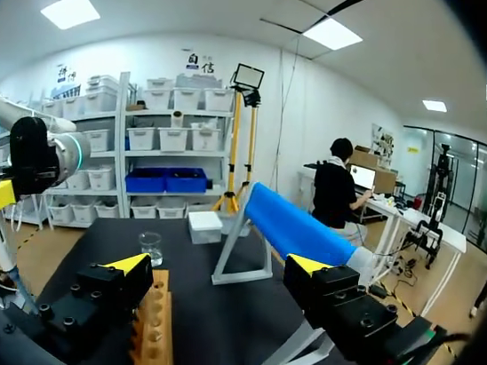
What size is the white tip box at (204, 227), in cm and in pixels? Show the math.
Actual size ~ 11.0 cm
Endpoints: (190, 228), (222, 226)
Apparent size = sqrt((222 - 190)**2 + (228 - 226)**2) = 32 px
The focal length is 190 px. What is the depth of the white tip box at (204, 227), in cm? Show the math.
Distance = focal length * actual size / apparent size = 190 * 11.0 / 32 = 65.3 cm
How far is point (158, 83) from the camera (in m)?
1.666
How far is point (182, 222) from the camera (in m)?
0.774
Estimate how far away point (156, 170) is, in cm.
224.7
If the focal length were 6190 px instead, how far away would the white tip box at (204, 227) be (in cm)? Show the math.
Distance = focal length * actual size / apparent size = 6190 * 11.0 / 32 = 2127.8 cm
